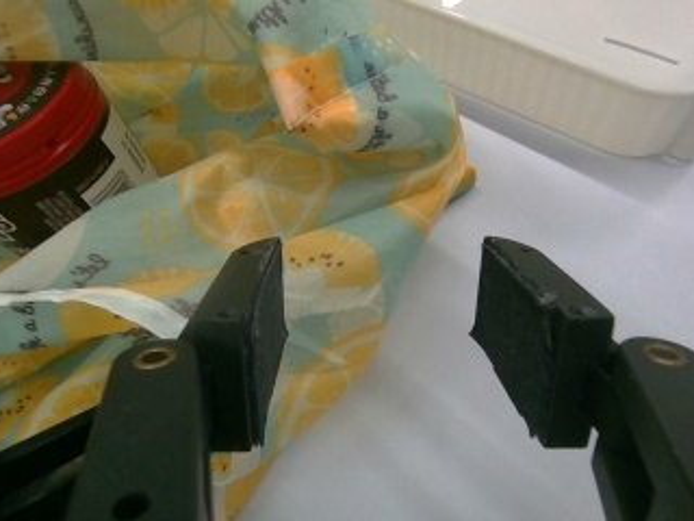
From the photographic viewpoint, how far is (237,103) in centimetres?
23.1

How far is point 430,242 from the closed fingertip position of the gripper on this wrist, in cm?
7.9

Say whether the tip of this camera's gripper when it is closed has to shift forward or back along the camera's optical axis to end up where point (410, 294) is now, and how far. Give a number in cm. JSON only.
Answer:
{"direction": "forward", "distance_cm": 6.3}

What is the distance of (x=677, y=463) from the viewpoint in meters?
0.050

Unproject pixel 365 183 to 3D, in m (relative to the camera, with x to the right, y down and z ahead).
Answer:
(0.006, -0.026, 0.157)

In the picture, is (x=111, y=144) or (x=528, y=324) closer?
(x=528, y=324)

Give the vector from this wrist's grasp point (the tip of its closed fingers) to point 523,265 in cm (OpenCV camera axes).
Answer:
(2.2, -0.5, -2.5)

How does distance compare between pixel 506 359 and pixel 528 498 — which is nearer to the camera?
pixel 506 359

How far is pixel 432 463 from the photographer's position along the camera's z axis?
0.470 ft

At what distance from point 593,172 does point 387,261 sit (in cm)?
11.0

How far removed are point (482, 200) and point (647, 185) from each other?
0.065m

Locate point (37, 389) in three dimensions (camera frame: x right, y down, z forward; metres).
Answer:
(-0.101, 0.042, 0.155)

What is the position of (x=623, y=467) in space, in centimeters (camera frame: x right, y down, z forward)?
(4.0, 3.0, 6.7)

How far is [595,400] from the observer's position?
7.4 centimetres

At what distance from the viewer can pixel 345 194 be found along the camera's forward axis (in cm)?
15.7

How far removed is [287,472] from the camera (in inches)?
5.83

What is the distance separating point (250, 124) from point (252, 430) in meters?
0.181

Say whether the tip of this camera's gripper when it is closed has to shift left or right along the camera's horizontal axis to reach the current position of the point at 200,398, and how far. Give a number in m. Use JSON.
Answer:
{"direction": "left", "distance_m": 0.030}

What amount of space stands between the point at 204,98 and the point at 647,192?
0.202 m

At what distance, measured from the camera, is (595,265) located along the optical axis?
0.170m

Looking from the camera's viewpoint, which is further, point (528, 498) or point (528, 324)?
point (528, 498)

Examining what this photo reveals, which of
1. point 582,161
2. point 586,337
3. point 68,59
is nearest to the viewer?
point 586,337

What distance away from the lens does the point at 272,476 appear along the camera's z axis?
0.148 m

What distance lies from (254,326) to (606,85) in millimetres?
165

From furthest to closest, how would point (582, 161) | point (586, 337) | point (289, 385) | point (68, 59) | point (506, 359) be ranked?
1. point (582, 161)
2. point (68, 59)
3. point (289, 385)
4. point (506, 359)
5. point (586, 337)

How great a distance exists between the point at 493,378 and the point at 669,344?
0.088 meters

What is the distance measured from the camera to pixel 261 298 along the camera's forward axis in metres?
0.082
